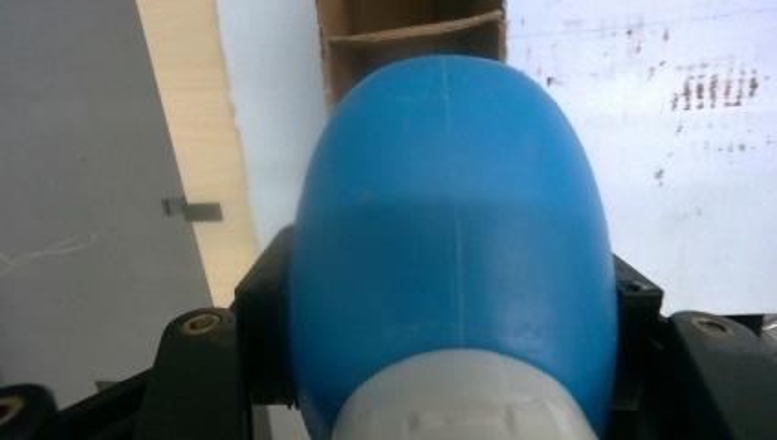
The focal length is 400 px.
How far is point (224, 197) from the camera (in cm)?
44.6
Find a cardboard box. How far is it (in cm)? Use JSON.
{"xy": [405, 35], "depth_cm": 21.3}
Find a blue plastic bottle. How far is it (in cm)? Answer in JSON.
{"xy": [451, 257], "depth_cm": 6.4}
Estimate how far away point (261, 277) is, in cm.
7.8
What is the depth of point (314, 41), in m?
0.376
